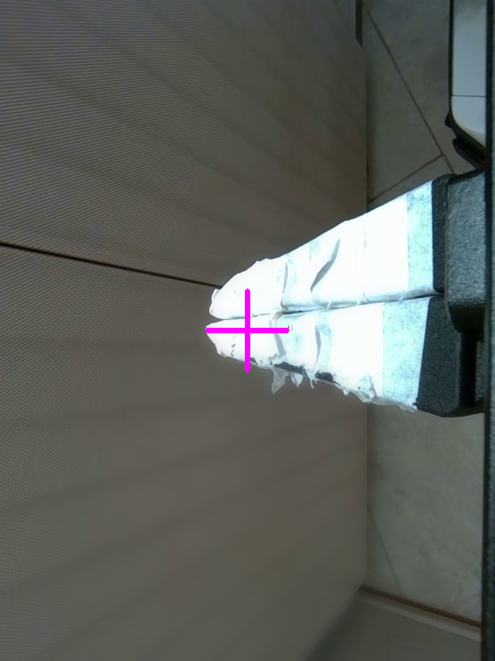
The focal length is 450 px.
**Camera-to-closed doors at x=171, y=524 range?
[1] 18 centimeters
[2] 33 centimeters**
[2]

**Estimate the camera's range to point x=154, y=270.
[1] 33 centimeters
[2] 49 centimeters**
[1]

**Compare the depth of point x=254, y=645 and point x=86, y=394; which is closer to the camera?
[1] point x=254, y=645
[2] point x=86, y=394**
[2]

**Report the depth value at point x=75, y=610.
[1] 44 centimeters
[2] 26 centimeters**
[2]

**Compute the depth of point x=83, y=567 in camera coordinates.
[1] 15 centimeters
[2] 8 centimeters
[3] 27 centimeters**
[3]

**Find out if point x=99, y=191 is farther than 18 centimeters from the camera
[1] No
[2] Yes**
[2]

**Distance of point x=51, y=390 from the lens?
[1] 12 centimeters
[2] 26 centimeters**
[2]

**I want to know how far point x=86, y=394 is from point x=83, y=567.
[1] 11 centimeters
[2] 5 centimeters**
[1]

